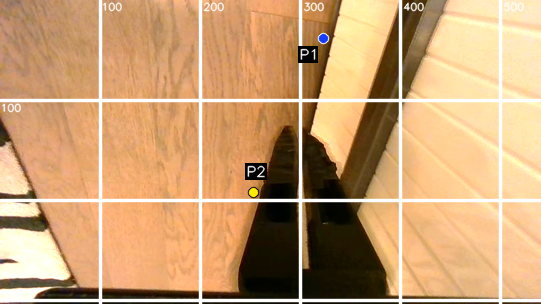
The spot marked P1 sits 15.9 inches from the camera.
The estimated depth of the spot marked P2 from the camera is 21.5 inches.
